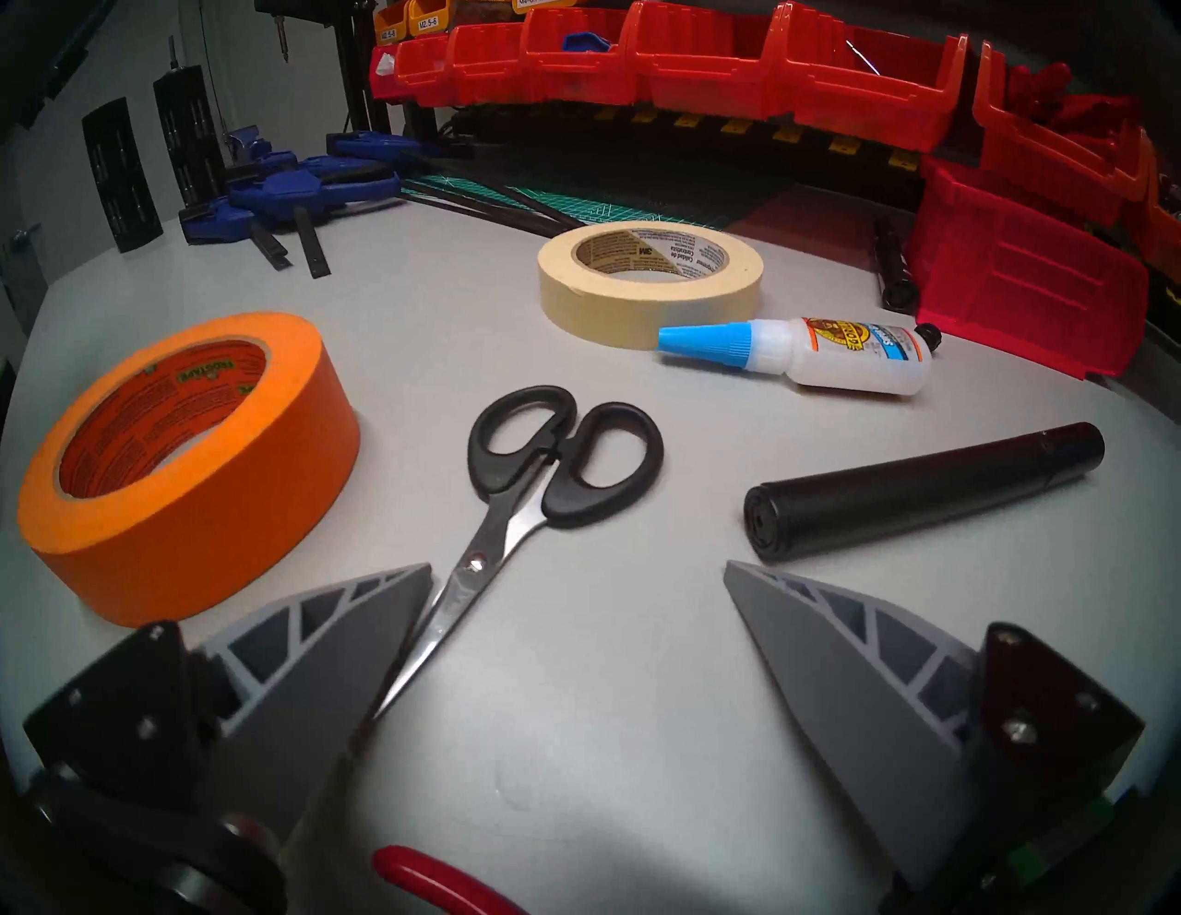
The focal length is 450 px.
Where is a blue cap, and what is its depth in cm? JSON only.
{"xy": [707, 346], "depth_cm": 18.0}
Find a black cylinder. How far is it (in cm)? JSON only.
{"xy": [919, 491], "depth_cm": 11.8}
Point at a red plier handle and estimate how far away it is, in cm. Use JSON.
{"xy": [434, 882], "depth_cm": 6.4}
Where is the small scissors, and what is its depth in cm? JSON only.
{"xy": [543, 486], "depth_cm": 14.0}
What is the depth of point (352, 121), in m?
0.57
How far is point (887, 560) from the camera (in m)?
0.12
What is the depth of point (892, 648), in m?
0.07
